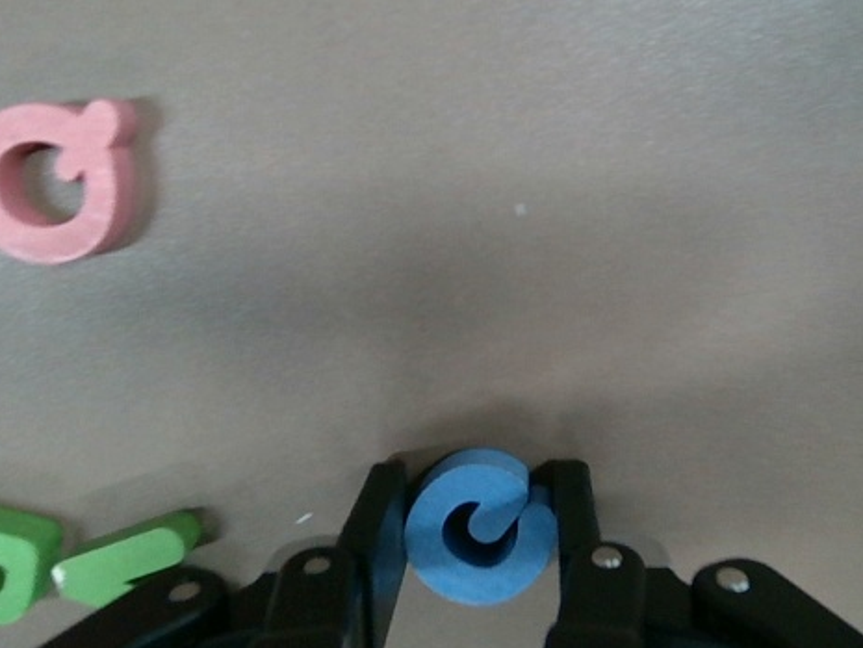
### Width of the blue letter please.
about 3.1 centimetres

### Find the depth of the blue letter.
about 14.9 centimetres

